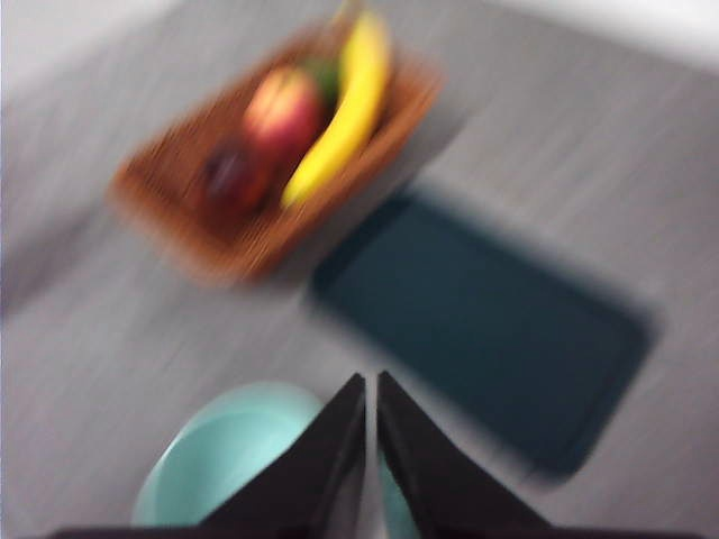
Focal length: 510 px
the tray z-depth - 42.6 cm.
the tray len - 27.0 cm.
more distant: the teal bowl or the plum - The plum.
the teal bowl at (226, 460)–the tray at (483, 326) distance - 22.6 cm.
